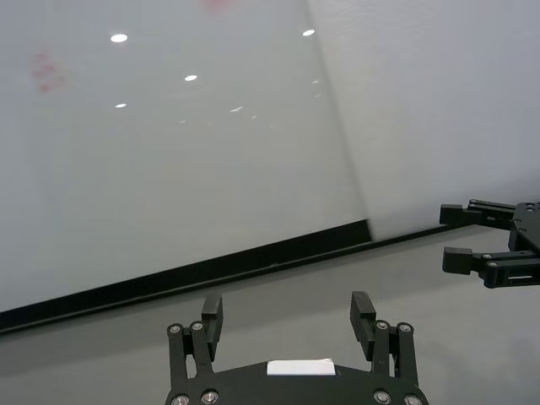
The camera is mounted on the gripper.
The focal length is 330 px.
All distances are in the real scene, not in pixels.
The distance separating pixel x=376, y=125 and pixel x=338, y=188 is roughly 0.136 m.
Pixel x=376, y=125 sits 0.612 m from the camera.
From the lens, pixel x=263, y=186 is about 0.633 m away.
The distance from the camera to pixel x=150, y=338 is 0.581 m.
